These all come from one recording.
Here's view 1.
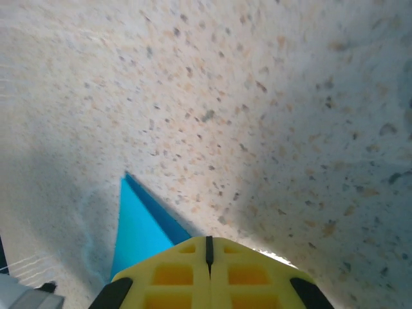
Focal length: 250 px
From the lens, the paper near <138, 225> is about 14.5 centimetres away.
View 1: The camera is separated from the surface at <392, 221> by 6.6 centimetres.
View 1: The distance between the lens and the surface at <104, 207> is 18.4 centimetres.
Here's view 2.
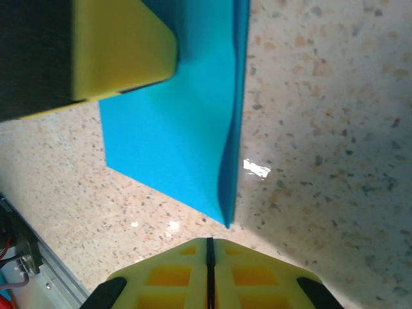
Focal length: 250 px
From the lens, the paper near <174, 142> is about 11.4 centimetres away.
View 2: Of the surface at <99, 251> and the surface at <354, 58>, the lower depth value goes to the surface at <354, 58>.
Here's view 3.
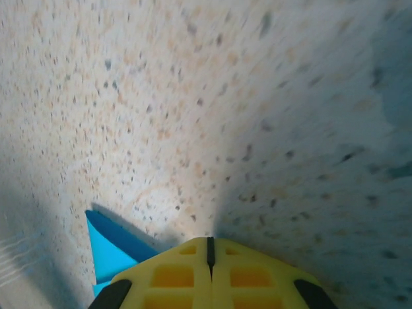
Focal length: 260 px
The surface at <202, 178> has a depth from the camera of 9.1 centimetres.
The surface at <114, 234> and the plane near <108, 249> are 1.0 centimetres apart.
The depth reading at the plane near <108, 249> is 13.7 centimetres.
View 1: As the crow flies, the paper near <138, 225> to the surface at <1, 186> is 49.1 centimetres.
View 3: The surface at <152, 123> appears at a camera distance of 10.1 centimetres.
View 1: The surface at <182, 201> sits 12.3 centimetres from the camera.
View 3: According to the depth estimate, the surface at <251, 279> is 7.0 centimetres from the camera.
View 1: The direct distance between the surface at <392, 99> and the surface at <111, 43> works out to 13.4 centimetres.
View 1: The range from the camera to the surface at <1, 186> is 48.0 centimetres.
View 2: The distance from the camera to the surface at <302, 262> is 9.1 centimetres.
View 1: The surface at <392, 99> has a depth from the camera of 6.2 centimetres.
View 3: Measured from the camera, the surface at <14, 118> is 20.0 centimetres away.
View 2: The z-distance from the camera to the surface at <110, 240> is 19.0 centimetres.
